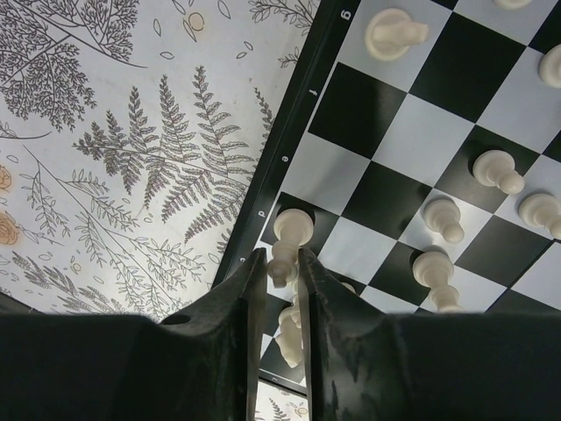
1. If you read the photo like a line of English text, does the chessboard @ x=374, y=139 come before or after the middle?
After.
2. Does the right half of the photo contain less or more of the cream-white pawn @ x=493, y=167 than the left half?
More.
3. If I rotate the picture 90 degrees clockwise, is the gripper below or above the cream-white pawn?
Above.
